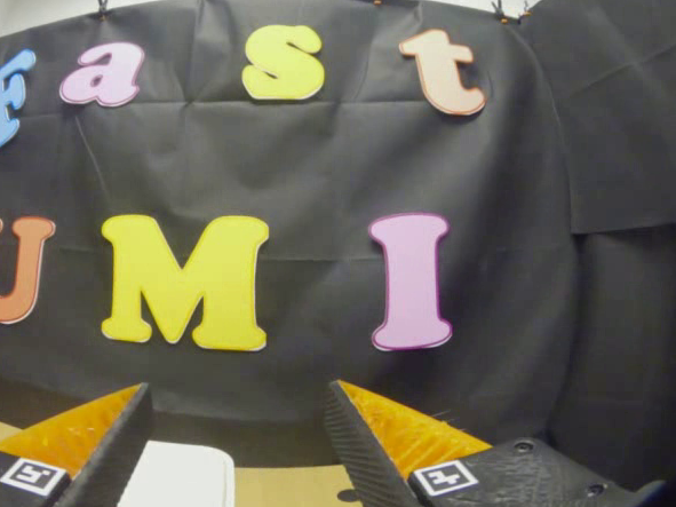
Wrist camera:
- Is the distance from the camera to pixel <111, 379> smaller than the distance from the camera to pixel <444, 64>? True or false?
- True
- Range to pixel <60, 177>, in meters?
- About 0.637 m
- How far back from the lens is pixel <450, 15>, in meters?
- About 0.780 m
- Estimate how far from the lens pixel <328, 254> is. I need it in meters.
- About 0.718 m
- Estimate depth: pixel <312, 365>. I need it in meters.
- About 0.691 m
